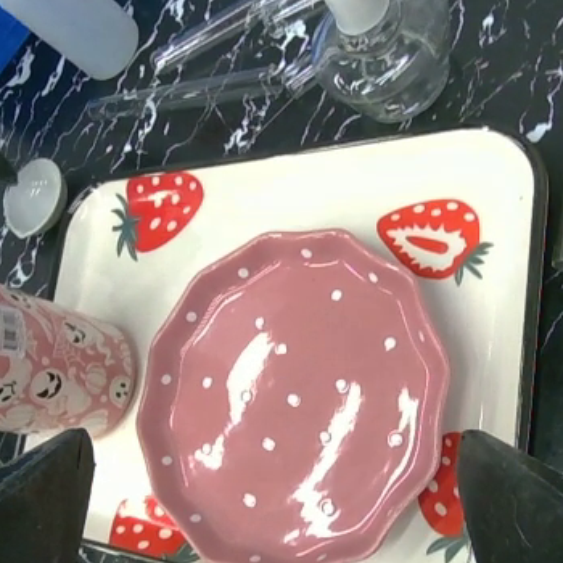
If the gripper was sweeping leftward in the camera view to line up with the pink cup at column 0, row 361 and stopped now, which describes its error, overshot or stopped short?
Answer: stopped short
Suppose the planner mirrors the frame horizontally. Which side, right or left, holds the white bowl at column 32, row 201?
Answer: right
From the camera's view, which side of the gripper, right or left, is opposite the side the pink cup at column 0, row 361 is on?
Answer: right
